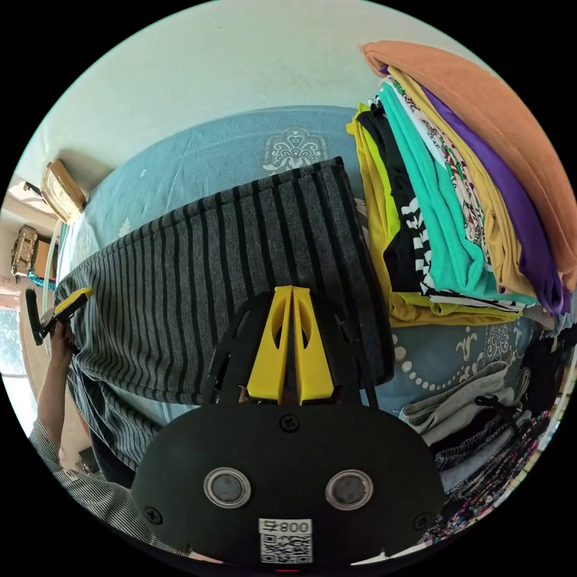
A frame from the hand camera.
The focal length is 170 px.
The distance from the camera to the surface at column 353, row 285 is 142 mm.
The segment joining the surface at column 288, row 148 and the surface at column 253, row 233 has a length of 146 mm.
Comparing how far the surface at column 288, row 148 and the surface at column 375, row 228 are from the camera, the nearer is the surface at column 375, row 228.
